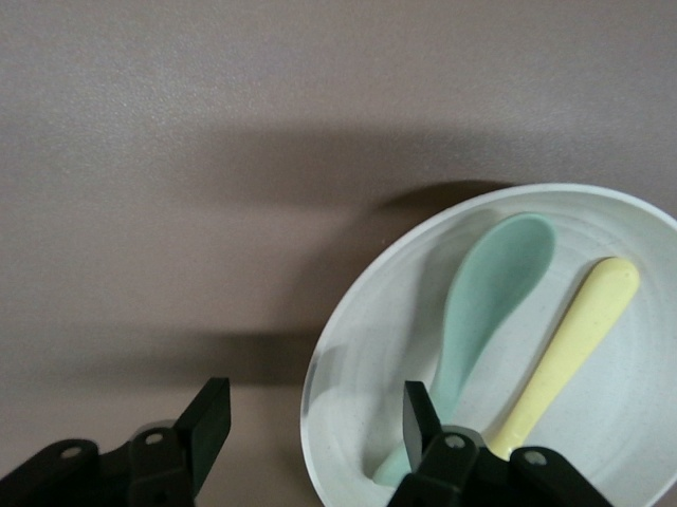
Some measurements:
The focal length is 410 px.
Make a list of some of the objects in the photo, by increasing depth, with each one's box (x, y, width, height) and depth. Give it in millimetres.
mint green spoon: [373, 213, 182, 274]; 172 mm
yellow spoon: [488, 258, 152, 203]; 189 mm
white bowl: [300, 184, 377, 323]; 220 mm

